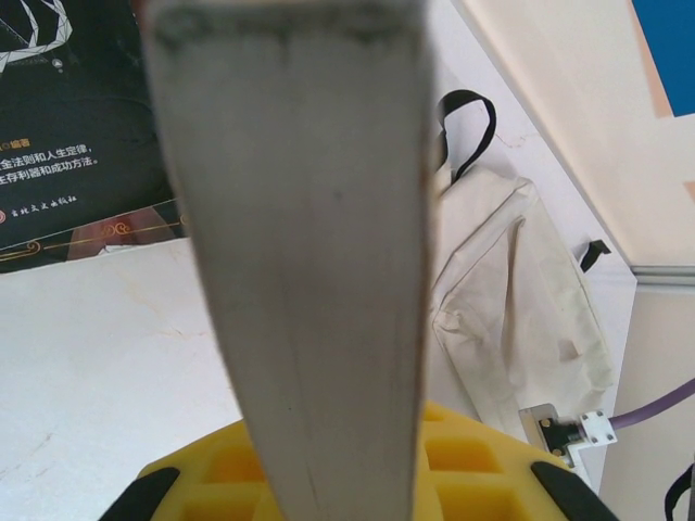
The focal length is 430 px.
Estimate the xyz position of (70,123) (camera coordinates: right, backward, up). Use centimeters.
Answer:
(-12.9, -19.6, 6.4)

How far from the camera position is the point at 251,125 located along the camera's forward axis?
0.045 meters

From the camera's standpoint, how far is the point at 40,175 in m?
0.191

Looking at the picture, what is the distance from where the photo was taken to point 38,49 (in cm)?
19.1

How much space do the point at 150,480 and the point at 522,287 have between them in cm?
43.1

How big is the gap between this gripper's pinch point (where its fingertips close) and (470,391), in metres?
0.347

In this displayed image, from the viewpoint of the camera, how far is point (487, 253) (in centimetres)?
43.1

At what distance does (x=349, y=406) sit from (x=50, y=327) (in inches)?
8.92

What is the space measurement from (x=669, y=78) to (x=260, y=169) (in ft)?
1.893

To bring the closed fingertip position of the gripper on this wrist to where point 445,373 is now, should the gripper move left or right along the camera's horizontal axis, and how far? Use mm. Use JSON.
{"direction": "right", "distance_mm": 91}

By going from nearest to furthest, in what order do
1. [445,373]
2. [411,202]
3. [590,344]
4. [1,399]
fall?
[411,202] → [1,399] → [445,373] → [590,344]

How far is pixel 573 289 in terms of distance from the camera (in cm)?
49.8

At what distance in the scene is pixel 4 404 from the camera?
20.7 cm

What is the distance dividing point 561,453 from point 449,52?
14.51 inches

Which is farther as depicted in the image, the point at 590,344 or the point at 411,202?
the point at 590,344

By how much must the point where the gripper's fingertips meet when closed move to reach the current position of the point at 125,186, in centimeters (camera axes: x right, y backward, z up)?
(-11.2, -11.7, 7.1)

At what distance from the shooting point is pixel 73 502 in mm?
224

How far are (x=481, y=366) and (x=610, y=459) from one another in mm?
495

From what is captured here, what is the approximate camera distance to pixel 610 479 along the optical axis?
701mm

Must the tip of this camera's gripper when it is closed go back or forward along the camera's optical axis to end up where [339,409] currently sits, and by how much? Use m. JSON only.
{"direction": "back", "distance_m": 0.040}

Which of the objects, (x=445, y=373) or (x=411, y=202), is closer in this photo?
(x=411, y=202)

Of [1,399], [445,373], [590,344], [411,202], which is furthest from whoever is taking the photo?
[590,344]

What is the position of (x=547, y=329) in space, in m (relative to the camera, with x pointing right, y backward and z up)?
(0.219, -0.467, -0.076)

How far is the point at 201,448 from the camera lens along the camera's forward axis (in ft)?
0.227

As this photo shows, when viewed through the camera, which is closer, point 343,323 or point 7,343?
point 343,323

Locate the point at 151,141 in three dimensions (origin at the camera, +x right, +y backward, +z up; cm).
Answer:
(-10.2, -21.9, 6.1)

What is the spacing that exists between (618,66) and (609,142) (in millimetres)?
125
